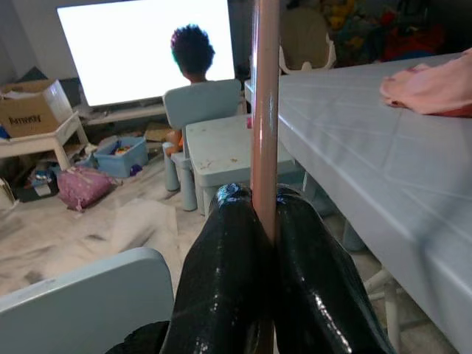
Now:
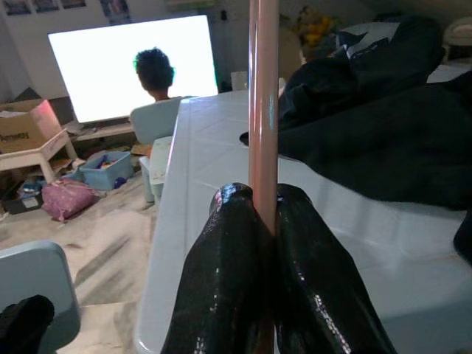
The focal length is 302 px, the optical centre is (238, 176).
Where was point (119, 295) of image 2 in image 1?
hidden
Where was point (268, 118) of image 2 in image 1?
moved
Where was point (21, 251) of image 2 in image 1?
[129, 260]
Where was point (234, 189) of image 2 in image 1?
on the gripper
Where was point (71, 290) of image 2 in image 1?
hidden
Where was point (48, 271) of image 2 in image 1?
[157, 285]
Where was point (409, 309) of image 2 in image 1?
out of view
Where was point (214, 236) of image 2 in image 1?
on the gripper
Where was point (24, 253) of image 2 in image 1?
[133, 263]
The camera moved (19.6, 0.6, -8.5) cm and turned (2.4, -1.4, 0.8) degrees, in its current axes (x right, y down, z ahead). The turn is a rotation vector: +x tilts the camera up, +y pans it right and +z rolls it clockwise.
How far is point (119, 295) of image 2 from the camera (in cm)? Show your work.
Same point in image 1: hidden, so can't triangulate
Depth: about 120.6 cm
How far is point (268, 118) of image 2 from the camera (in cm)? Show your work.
Same point in image 1: it moved, so can't triangulate
Depth: about 7.8 cm
